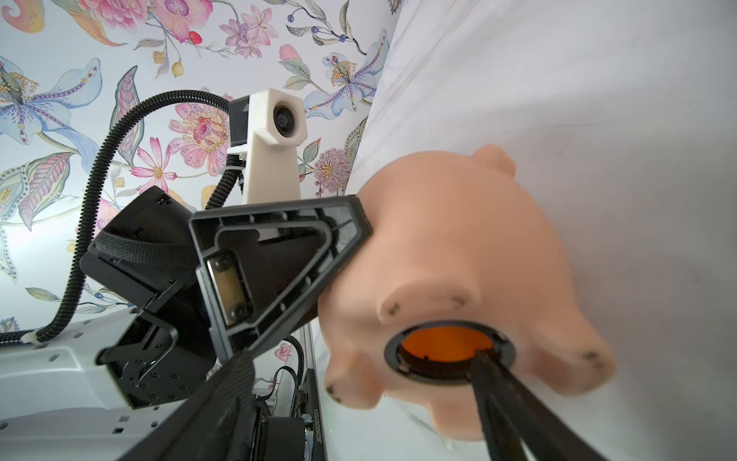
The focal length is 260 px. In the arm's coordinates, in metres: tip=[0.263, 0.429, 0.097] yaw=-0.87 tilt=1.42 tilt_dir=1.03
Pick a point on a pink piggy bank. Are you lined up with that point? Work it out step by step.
Pink piggy bank: at (459, 247)
Spot straight below the gripper: (367, 369)
Error right in the picture ≈ 0.052 m
Error up in the picture ≈ 0.019 m
Picture right, in the arm's axes = (cos(yaw), sin(yaw)) = (cos(-0.87), sin(-0.87)) = (0.645, -0.764)
Picture up, in the arm's axes = (-sin(yaw), cos(yaw)) = (0.764, 0.645)
Move = error right · picture right + error up · picture up = 0.052 · (0.645, -0.764) + 0.019 · (0.764, 0.645) = (0.048, -0.027) m
Goal = tip + move = (0.263, 0.429) + (0.048, -0.027) = (0.311, 0.402) m
Length of the move = √(0.048² + (-0.027)²) = 0.055 m
Lined up (within 0.02 m)? 0.055 ≥ 0.02, so no
